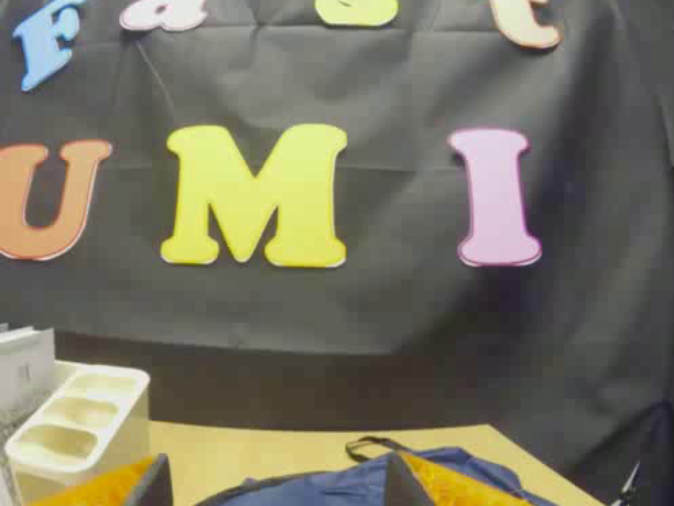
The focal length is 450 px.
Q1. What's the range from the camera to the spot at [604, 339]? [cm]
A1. 81.6 centimeters

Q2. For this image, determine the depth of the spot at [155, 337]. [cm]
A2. 80.1 centimeters

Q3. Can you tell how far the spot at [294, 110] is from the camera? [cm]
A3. 89.6 centimeters

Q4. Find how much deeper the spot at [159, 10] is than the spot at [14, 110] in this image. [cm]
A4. 12.9 centimeters

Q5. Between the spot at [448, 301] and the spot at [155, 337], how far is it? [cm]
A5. 57.3 centimeters

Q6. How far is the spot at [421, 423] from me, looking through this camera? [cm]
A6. 81.6 centimeters

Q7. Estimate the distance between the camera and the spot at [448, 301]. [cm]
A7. 83.4 centimeters

